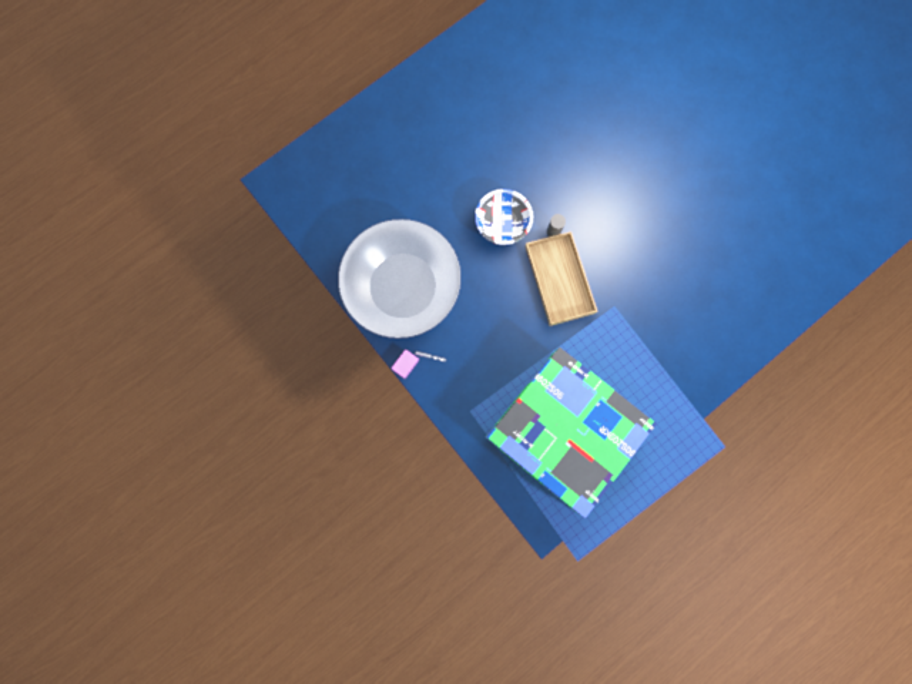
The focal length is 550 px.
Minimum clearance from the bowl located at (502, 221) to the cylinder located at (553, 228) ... 3.5 cm
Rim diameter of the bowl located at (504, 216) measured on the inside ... 10.7 cm
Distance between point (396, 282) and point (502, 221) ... 25.4 cm
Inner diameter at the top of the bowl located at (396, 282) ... 23.4 cm
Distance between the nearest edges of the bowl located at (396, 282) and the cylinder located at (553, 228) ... 20.1 cm
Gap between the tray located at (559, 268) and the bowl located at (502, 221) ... 1.4 cm
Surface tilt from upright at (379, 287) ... 90 deg
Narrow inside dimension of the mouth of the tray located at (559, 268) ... 9.0 cm
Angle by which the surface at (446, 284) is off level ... 46 deg
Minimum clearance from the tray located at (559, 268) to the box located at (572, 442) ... 5.6 cm
